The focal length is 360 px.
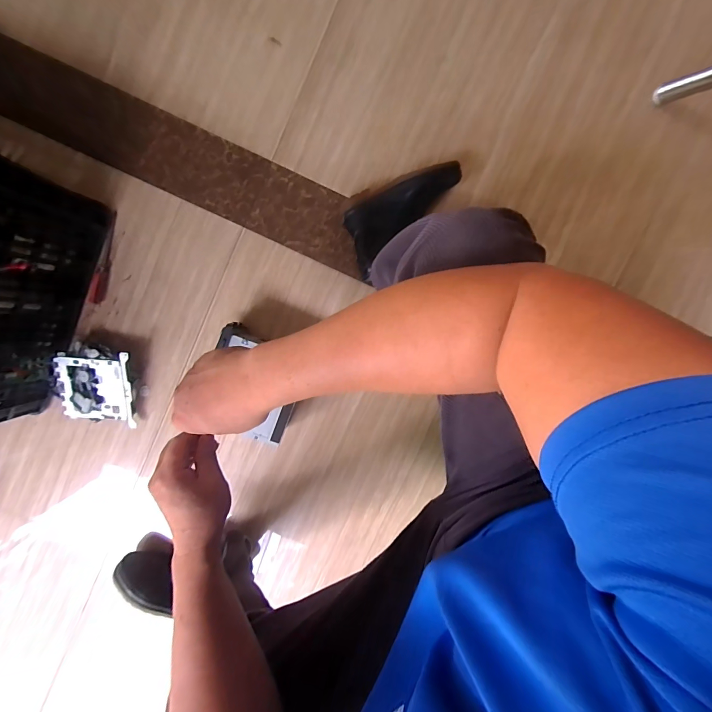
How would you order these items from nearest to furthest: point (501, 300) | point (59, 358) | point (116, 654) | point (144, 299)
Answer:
point (501, 300), point (59, 358), point (144, 299), point (116, 654)

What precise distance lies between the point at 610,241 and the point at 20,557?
4.778ft

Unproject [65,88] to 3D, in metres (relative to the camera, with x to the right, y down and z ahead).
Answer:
(-0.630, -0.579, 0.769)

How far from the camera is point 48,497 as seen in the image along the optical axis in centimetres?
79.5

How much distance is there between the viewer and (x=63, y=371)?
0.710 meters

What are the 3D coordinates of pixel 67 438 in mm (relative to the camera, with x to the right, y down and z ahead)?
(-627, 180, 770)

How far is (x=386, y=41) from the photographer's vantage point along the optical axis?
2.452 ft

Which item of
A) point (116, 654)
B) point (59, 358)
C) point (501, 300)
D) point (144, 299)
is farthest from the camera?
point (116, 654)

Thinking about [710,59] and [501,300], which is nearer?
[501,300]

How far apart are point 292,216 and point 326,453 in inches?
21.02

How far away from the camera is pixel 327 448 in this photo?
2.683 feet

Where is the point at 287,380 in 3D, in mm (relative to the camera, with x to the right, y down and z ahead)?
(-55, 20, 287)

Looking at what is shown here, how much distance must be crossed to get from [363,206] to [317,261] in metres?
0.154

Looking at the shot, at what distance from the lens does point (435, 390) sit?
0.851ft

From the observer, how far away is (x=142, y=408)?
78.1cm

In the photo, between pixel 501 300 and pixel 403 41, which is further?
pixel 403 41

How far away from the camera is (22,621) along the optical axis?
31.05 inches

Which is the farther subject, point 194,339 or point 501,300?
point 194,339

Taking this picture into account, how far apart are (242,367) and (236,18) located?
0.880 meters

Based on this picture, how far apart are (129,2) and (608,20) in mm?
1022

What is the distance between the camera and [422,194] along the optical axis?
0.686 m

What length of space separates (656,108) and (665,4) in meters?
0.207

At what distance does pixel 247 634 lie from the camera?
1.196 feet
